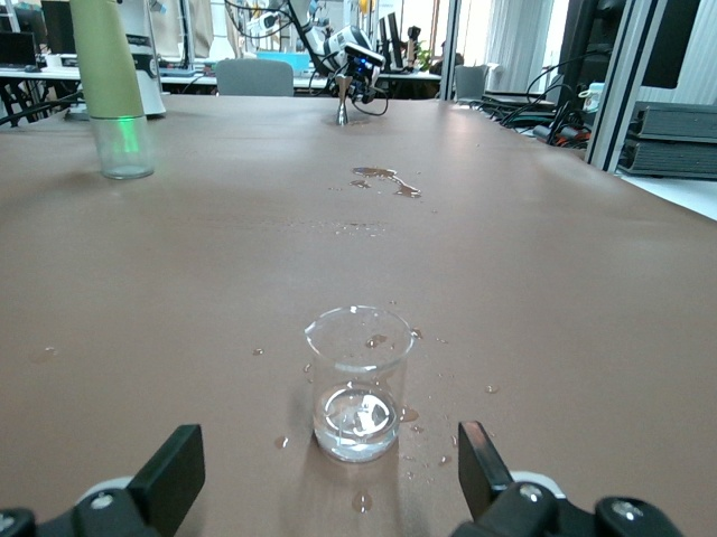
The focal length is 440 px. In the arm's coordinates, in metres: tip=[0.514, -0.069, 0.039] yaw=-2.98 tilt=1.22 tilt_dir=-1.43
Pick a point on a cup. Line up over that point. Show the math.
Cup: pixel (362, 344)
Spot straight below the gripper: (329, 517)
Offset right in the picture ~ 0.015 m
Offset up in the picture ~ 0.122 m
Picture right, in the arm's axes = (cos(yaw), sin(yaw)) = (cos(-2.98), sin(-2.98)) = (-0.987, -0.161)
Picture up, in the arm's axes = (-sin(yaw), cos(yaw)) = (0.161, -0.987)
Move = offset right * picture right + offset up * picture up = 0.015 * (-0.987, -0.161) + 0.122 * (0.161, -0.987) = (0.005, -0.123) m
Goal = tip + move = (0.514, -0.069) + (0.005, -0.123) = (0.519, -0.192) m
Distance to move = sqrt(0.005**2 + (-0.123)**2) = 0.123 m
Lined up before moving (within 0.02 m)? 0.123 >= 0.02, so no
